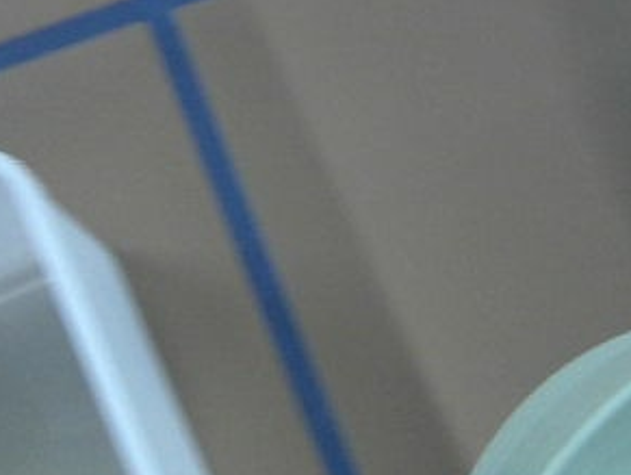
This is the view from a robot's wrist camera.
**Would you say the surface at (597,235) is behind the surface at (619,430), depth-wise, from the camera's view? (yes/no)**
Yes.

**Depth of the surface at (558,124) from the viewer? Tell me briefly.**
The distance between the lens and the surface at (558,124) is 34.4 centimeters.

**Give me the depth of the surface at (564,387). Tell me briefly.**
The z-distance from the camera to the surface at (564,387) is 19.9 centimeters.

